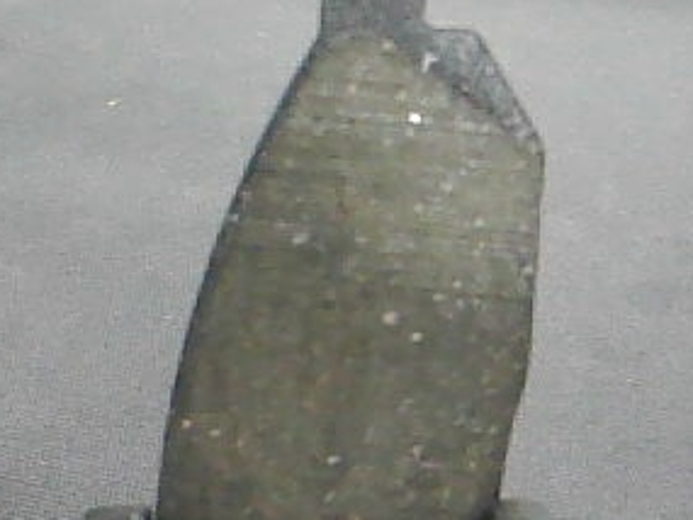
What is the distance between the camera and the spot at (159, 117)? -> approx. 655 mm
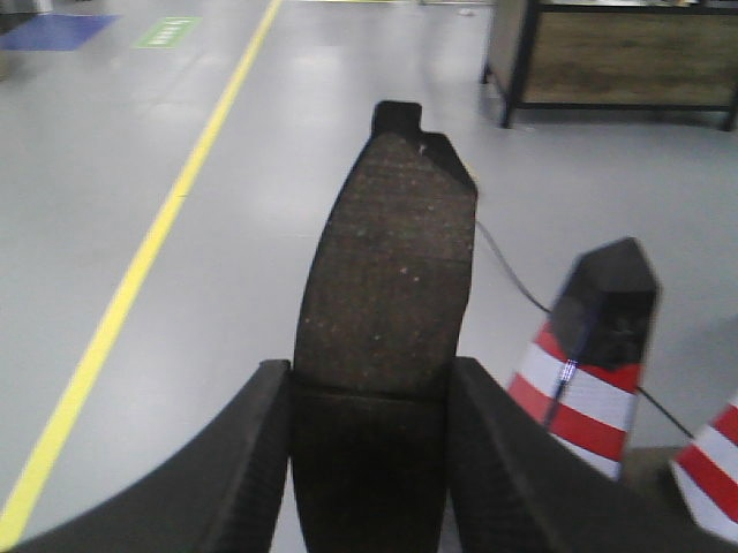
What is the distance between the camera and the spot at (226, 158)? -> approx. 2392 mm
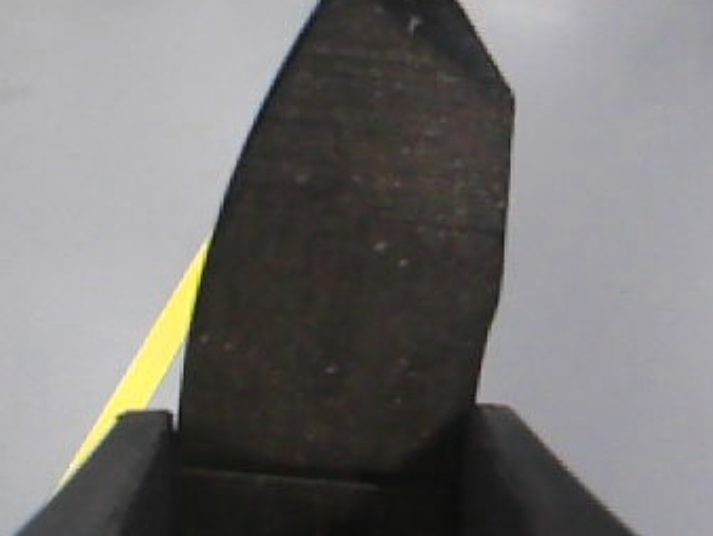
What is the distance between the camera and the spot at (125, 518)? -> approx. 102 mm
